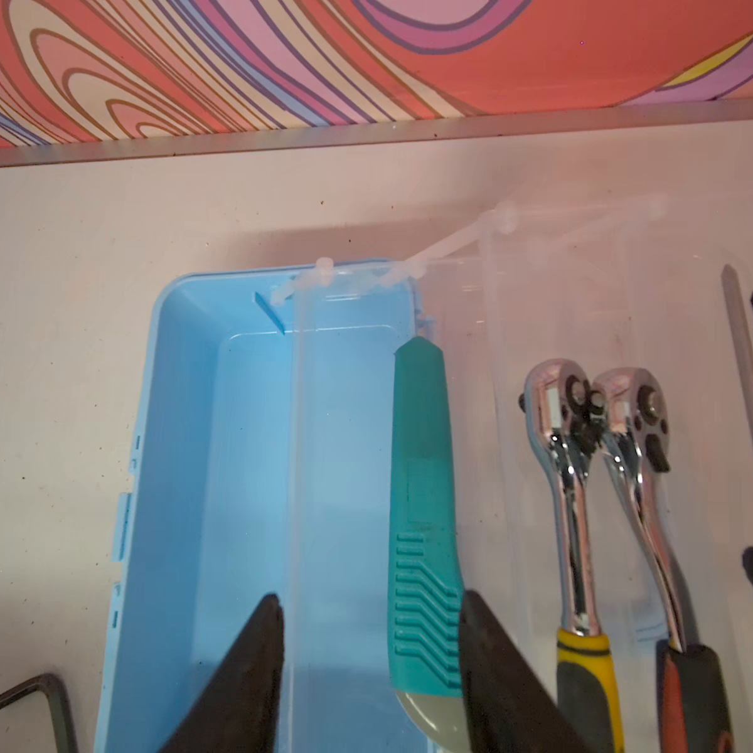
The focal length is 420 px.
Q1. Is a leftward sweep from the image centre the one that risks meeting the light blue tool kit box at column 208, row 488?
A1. yes

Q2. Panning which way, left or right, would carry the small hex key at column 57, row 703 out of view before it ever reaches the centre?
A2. right

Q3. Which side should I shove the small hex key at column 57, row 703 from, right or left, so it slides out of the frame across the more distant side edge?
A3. left

